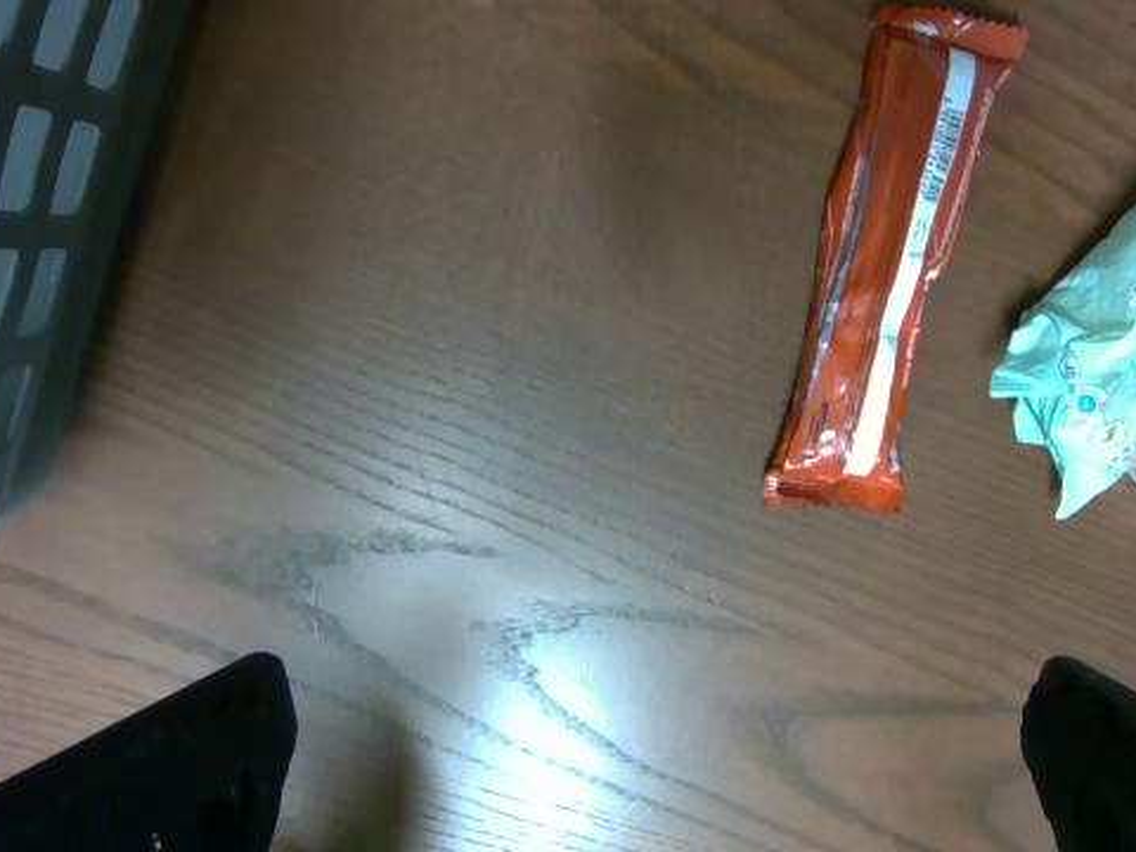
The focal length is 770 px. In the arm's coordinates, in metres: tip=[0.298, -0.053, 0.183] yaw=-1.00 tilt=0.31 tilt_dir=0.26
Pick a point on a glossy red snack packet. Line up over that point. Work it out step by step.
Glossy red snack packet: pixel (943, 55)
Where the gripper would land: (603, 436)
Gap right in the picture ~ 0.112 m
Gap up in the picture ~ 0.131 m
Picture right, in the arm's axes = (cos(yaw), sin(yaw)) = (cos(-1.00), sin(-1.00)) = (0.540, -0.841)
Picture up, in the arm's axes = (-sin(yaw), cos(yaw)) = (0.841, 0.540)
Move = gap right * picture right + gap up * picture up = 0.112 * (0.540, -0.841) + 0.131 * (0.841, 0.540) = (0.171, -0.023) m
Target = tip + move = (0.298, -0.053) + (0.171, -0.023) = (0.469, -0.076) m
Distance to move = sqrt(0.171**2 + (-0.023)**2) = 0.173 m
Lined up before the move (within 0.02 m)? 0.173 >= 0.02, so no
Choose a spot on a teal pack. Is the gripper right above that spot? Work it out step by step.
Teal pack: pixel (1132, 339)
Where the gripper would land: (603, 436)
Gap right in the picture ~ 0.175 m
Gap up in the picture ~ 0.038 m
Picture right, in the arm's axes = (cos(yaw), sin(yaw)) = (cos(-1.00), sin(-1.00)) = (0.540, -0.841)
Picture up, in the arm's axes = (-sin(yaw), cos(yaw)) = (0.841, 0.540)
Move = gap right * picture right + gap up * picture up = 0.175 * (0.540, -0.841) + 0.038 * (0.841, 0.540) = (0.126, -0.127) m
Target = tip + move = (0.298, -0.053) + (0.126, -0.127) = (0.424, -0.180) m
Distance to move = sqrt(0.126**2 + (-0.127)**2) = 0.179 m
Lined up (within 0.02 m)? 0.179 >= 0.02, so no
